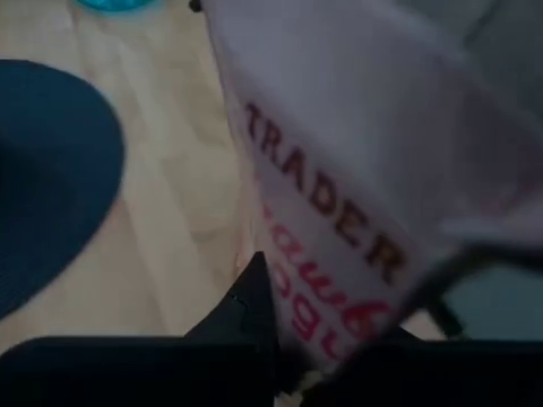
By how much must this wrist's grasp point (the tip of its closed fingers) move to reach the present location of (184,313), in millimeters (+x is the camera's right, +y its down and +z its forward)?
(-73, 69, 181)

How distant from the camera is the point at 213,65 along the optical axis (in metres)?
0.495

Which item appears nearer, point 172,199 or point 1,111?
point 172,199

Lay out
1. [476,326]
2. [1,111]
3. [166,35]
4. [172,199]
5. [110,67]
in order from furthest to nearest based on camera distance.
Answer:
[166,35] → [110,67] → [1,111] → [172,199] → [476,326]

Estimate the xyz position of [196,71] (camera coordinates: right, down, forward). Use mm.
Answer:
(-101, -176, 484)

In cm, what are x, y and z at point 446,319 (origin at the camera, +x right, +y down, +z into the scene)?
(14.2, 9.5, 30.7)

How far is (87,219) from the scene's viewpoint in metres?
0.333

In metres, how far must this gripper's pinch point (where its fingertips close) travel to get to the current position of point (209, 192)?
0.266

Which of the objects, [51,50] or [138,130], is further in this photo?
[51,50]

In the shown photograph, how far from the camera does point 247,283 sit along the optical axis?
81 mm

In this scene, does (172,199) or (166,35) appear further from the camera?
(166,35)

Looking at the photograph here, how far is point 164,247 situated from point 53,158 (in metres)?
0.167

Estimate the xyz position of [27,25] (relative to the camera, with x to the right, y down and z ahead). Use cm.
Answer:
(-36.5, -26.7, 52.2)

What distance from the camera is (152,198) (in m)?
0.356

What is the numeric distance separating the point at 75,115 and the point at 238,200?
0.740ft

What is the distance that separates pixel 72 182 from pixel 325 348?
364mm

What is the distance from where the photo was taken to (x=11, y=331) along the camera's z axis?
0.269 m

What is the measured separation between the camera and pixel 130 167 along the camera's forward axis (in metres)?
0.376

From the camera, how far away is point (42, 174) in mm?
359

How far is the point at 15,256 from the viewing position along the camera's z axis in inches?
12.01

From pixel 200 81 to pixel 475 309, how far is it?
0.393m

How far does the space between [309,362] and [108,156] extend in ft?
1.214

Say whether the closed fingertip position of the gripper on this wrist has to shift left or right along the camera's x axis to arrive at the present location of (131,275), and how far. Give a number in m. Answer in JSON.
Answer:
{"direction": "left", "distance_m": 0.123}

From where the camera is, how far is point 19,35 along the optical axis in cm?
50.4

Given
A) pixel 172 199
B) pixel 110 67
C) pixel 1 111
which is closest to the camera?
pixel 172 199

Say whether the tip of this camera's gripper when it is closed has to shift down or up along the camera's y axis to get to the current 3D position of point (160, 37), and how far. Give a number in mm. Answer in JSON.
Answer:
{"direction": "up", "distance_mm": 262}

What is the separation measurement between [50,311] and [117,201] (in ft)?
0.377
